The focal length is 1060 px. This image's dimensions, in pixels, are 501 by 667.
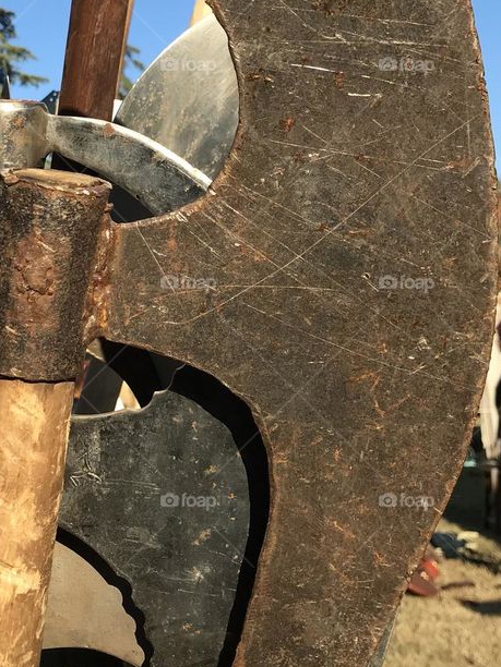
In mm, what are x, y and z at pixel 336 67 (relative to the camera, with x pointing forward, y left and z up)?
(1251, -104, 319)

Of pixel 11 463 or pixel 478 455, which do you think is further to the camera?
pixel 478 455

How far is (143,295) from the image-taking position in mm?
1272

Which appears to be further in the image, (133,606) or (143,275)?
(133,606)

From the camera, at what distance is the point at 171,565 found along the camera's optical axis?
59.2 inches

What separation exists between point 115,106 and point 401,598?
1.65 metres

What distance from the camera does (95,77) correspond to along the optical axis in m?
2.56

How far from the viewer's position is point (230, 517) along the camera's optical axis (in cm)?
150

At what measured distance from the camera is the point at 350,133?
4.18ft

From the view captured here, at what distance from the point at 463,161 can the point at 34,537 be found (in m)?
0.69

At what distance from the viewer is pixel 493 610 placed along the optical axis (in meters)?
7.91

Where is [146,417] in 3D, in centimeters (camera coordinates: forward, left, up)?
(150, 15, -12)

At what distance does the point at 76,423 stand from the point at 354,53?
0.64 meters

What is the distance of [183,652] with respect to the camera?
4.92 feet

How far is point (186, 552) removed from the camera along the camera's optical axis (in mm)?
1500

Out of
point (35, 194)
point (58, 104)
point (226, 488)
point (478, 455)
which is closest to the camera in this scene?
point (35, 194)

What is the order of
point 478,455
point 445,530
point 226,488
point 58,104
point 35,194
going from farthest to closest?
point 478,455, point 445,530, point 58,104, point 226,488, point 35,194

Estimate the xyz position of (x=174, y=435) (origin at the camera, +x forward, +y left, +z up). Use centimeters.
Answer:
(150, 11, -14)

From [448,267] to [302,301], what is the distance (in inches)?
7.1

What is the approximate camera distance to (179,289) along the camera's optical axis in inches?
50.2

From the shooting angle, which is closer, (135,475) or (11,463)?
(11,463)

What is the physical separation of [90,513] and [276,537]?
11.5 inches

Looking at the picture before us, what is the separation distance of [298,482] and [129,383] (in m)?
0.84
